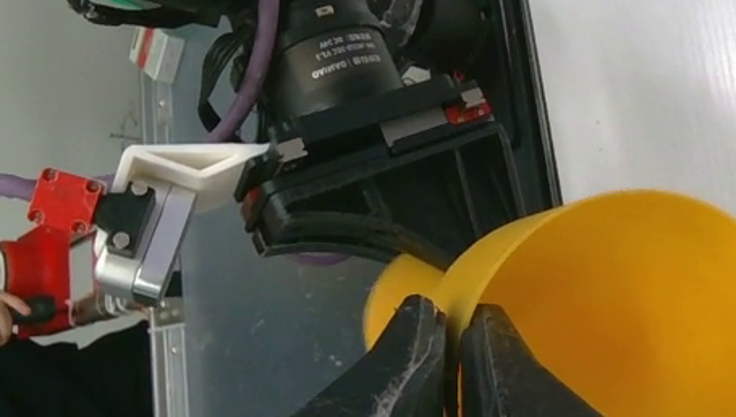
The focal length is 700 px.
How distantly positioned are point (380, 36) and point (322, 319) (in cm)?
39.6

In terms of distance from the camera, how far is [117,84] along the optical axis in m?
2.54

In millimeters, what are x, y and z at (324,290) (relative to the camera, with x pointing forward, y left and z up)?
(646, 37, -74)

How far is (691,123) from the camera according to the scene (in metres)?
0.39

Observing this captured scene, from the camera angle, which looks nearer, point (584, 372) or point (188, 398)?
point (584, 372)

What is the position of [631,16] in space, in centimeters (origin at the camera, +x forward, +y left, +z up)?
(42.7, -16.8, 12.2)

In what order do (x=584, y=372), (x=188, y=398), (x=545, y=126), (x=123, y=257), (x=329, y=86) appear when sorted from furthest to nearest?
1. (x=188, y=398)
2. (x=545, y=126)
3. (x=329, y=86)
4. (x=123, y=257)
5. (x=584, y=372)

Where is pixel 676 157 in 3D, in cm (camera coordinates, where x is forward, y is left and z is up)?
(39.6, -18.5, 3.1)

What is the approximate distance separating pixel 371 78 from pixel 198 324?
0.60 meters

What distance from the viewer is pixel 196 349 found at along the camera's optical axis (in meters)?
0.82

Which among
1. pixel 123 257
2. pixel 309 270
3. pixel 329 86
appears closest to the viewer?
pixel 123 257

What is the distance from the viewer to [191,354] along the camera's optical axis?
82.9 cm

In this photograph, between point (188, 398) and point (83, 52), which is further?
point (83, 52)

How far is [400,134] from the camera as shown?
27.2 centimetres

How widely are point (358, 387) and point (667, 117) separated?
36.9 centimetres

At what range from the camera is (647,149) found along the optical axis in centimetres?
41.2

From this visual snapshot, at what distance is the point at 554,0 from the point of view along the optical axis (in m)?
0.47

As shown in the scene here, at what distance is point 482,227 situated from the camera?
29.4cm

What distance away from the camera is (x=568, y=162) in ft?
1.50

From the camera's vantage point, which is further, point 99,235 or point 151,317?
point 151,317

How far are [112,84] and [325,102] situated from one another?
244.1 centimetres

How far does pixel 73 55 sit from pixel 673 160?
7.945 feet

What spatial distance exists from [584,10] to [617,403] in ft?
1.10
